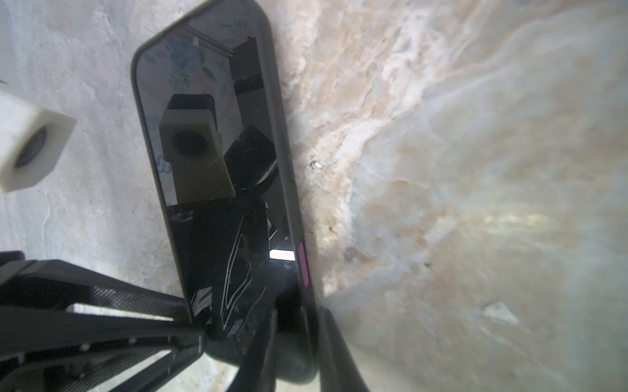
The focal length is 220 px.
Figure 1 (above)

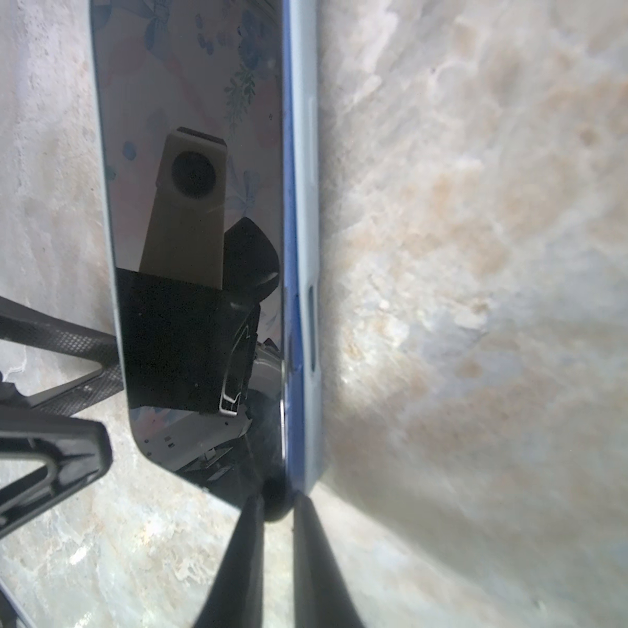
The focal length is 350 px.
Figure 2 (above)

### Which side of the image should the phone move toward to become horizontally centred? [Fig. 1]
Right.

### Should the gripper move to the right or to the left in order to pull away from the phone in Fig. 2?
Right.

